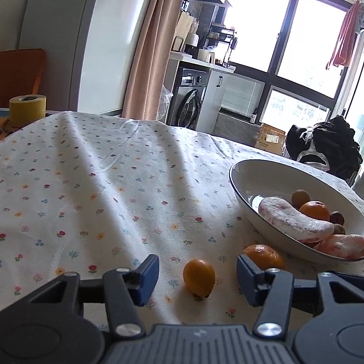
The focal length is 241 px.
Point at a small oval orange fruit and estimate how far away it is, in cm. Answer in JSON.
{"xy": [198, 277], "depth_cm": 16.5}
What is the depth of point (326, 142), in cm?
108.3
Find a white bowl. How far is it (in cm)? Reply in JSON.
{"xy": [270, 178], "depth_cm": 34.0}
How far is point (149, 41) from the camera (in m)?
0.97
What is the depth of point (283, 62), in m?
2.26
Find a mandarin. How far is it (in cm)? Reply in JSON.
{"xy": [265, 256], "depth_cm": 17.7}
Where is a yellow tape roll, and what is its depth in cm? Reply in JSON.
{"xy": [28, 109], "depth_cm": 33.8}
